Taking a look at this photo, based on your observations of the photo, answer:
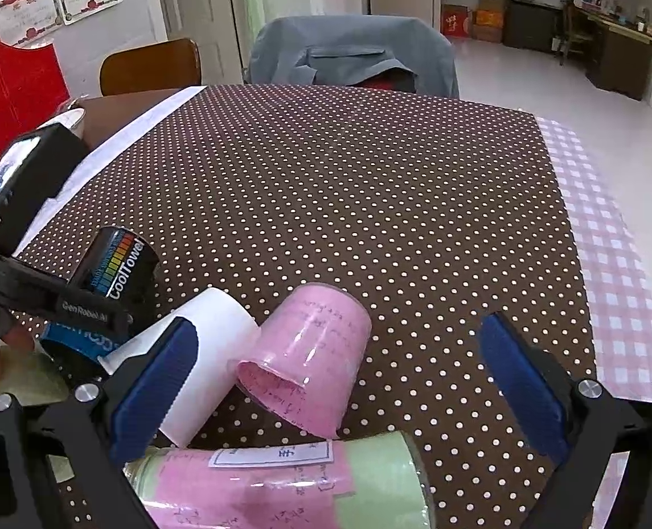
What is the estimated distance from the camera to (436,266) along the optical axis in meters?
0.27

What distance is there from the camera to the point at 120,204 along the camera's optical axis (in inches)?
14.28

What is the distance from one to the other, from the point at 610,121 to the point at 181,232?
2969mm

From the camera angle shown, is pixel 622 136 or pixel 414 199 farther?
pixel 622 136

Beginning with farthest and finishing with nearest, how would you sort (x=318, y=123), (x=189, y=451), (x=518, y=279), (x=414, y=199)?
(x=318, y=123) > (x=414, y=199) > (x=518, y=279) > (x=189, y=451)

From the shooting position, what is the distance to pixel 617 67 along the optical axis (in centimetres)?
208.3

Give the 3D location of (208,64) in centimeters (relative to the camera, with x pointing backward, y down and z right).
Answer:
(-202.3, -133.7, -82.7)

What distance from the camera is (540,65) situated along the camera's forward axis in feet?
8.96

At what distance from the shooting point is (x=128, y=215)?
0.35 meters

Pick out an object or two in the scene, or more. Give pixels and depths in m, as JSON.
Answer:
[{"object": "wooden chair", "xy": [150, 64], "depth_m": 0.765}, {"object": "dark desk", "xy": [616, 44], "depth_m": 1.929}, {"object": "pale glossy floor", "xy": [554, 78], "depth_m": 2.440}, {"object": "table", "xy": [366, 186], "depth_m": 0.342}, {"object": "pink checked cloth", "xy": [616, 266], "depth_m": 0.240}]

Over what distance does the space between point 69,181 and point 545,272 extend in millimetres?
607

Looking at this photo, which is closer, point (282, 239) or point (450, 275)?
point (450, 275)

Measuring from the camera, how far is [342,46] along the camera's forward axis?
0.69 metres

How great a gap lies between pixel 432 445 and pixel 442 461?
12mm

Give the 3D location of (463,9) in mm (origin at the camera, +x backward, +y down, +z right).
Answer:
(-3241, -3100, 1703)

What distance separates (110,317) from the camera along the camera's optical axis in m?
0.16

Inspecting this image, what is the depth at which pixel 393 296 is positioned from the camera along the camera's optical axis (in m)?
0.25

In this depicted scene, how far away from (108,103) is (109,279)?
2.306 feet
